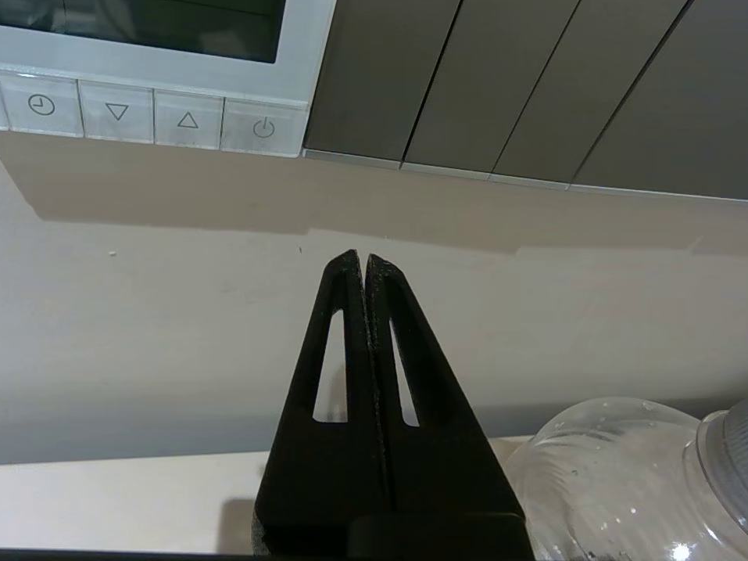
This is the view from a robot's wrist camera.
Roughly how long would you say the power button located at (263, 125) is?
20 millimetres

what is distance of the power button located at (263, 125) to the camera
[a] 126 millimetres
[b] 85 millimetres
a

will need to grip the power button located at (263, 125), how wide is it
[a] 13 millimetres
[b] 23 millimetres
a

